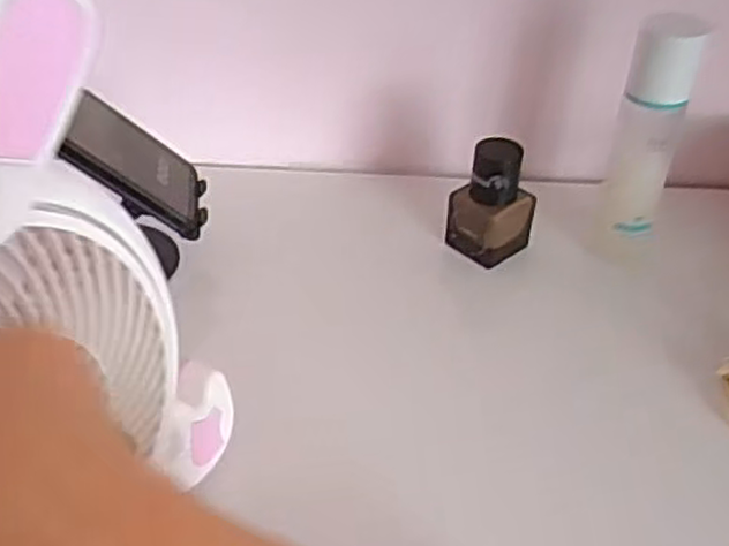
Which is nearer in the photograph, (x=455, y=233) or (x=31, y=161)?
(x=31, y=161)

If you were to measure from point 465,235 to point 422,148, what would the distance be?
12.3 centimetres

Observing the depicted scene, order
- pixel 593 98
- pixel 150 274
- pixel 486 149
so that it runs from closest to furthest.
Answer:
pixel 150 274 < pixel 486 149 < pixel 593 98

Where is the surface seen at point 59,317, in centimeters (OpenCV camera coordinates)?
(-13.7, 2.0, 37.9)

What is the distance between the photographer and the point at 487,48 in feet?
2.211

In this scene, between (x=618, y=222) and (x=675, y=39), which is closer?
(x=675, y=39)

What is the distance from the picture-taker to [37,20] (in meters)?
0.316

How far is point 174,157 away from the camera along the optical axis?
0.609 m

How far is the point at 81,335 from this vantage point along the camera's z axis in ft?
1.262

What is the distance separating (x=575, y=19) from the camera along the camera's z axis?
0.660 meters

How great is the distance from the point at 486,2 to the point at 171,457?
16.70 inches

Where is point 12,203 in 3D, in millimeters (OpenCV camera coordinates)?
(-128, -25, 312)

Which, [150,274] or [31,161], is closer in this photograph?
[31,161]

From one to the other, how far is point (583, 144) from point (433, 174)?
0.125 metres

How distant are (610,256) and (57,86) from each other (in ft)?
1.445

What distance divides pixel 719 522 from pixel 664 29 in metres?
0.403

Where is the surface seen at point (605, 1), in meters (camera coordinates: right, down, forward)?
(0.177, -0.199, 0.651)

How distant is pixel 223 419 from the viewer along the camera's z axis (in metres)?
0.467

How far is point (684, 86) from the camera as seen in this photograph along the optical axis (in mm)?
555

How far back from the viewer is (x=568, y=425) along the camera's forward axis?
2.378ft

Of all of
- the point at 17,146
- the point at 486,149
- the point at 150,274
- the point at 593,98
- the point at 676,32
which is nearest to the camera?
the point at 17,146

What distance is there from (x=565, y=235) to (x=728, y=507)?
0.261 meters

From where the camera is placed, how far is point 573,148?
0.712m
